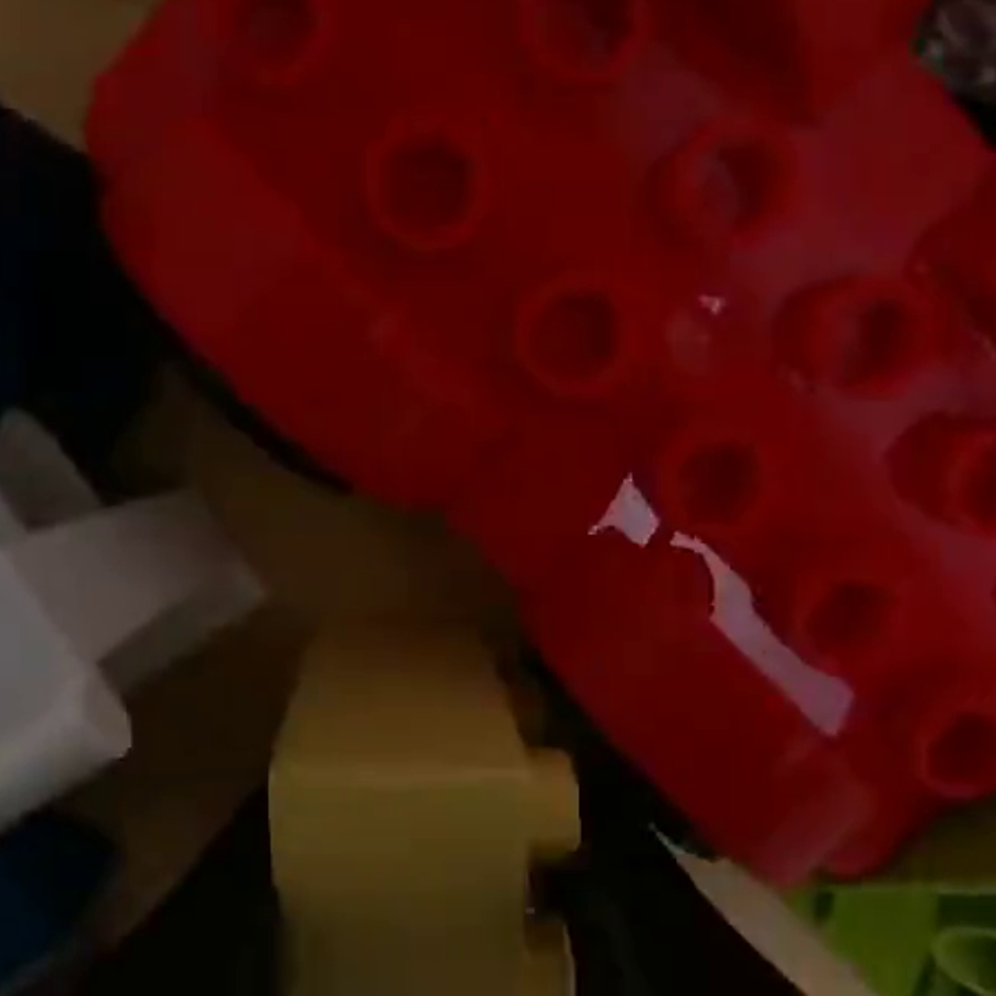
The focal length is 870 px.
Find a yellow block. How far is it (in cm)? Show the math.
Position in the image: (418, 844)
Edges: (269, 804), (577, 804)
Apparent size = 577 - 269 = 308 px
Actual size: about 2.6 cm
Distance from the camera = focal length * actual size / apparent size = 870 * 2.6 / 308 = 7.3 cm
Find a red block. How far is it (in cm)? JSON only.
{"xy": [435, 351], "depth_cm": 6.4}
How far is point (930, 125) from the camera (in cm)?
6.4
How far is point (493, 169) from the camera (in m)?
0.062
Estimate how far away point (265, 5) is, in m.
0.064
